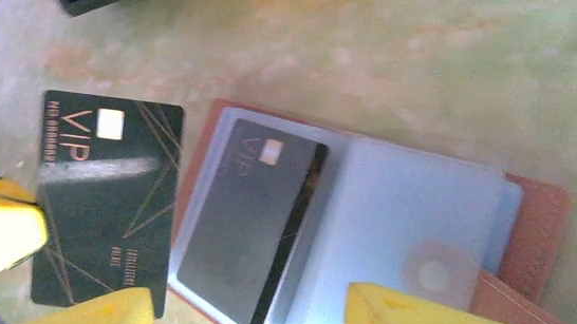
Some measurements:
Input: If a person has spotted the thin credit card located at x=263, y=185, is looking rightward in the picture the right advice for finding the dark VIP card located at x=110, y=149?
Output: No
Input: If the robot visits the thin credit card located at x=263, y=185 first and then the dark VIP card located at x=110, y=149, which way does it travel between them, right or left?
Output: Left
